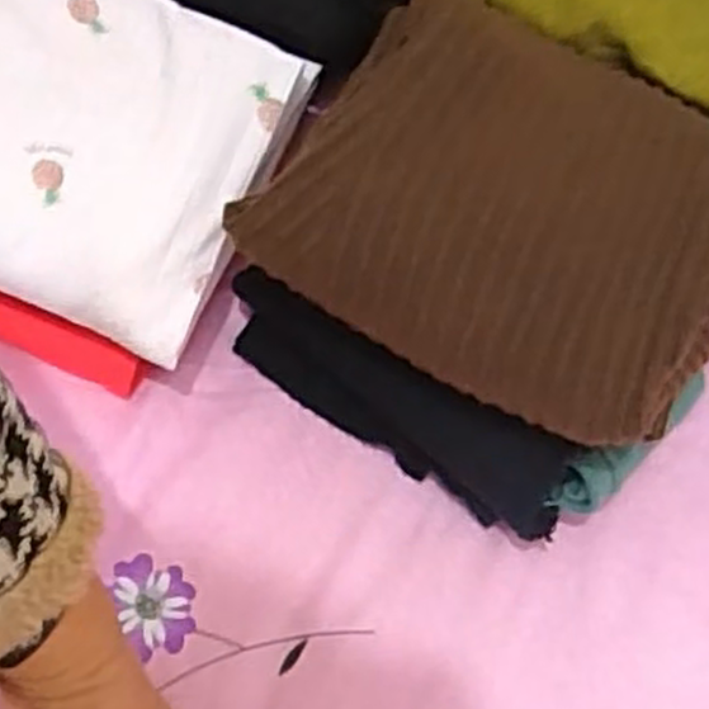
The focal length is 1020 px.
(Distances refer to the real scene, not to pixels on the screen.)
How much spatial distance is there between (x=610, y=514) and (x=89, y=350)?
0.27 meters

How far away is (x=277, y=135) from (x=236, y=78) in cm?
3.3

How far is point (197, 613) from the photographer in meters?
0.47

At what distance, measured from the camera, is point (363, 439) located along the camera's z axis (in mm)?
509

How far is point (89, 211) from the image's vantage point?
47.1 centimetres

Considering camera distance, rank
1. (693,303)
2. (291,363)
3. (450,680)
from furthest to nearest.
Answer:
(291,363), (450,680), (693,303)

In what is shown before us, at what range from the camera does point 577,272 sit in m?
0.42

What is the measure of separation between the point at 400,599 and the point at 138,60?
29.0cm

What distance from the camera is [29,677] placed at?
0.35 metres

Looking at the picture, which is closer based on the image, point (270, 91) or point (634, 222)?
point (634, 222)

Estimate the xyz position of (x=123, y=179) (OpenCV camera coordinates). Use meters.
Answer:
(-0.109, -0.083, 0.476)

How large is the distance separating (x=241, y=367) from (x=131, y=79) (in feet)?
0.51

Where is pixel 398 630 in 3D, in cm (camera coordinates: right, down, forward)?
(2.0, 12.7, 47.2)

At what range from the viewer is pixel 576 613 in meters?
0.47

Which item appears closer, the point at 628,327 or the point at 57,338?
the point at 628,327

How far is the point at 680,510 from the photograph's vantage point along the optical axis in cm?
49.6

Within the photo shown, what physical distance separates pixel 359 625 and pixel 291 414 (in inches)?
4.35

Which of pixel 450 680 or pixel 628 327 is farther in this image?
pixel 450 680

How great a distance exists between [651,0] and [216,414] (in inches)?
11.36

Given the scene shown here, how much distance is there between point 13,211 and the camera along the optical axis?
47.1 cm

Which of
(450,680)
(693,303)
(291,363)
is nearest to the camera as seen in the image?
(693,303)

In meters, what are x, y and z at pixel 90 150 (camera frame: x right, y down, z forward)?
(-0.127, -0.098, 0.481)

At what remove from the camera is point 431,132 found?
0.43 metres
